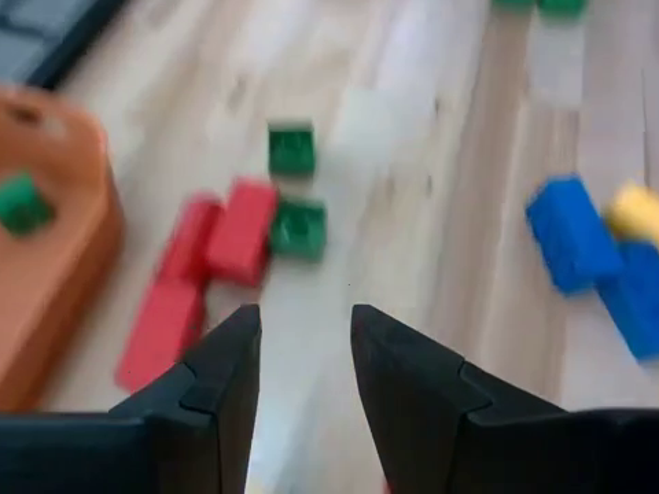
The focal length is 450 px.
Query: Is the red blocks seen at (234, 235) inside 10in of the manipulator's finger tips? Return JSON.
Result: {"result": true}
